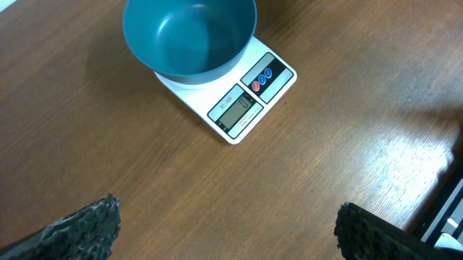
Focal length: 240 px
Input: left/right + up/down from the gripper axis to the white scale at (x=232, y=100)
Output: 1 mm to the right / 42 mm down
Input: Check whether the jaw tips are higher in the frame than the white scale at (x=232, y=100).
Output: no
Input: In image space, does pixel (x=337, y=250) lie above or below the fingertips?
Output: below
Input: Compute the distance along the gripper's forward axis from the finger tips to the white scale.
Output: ~263 mm
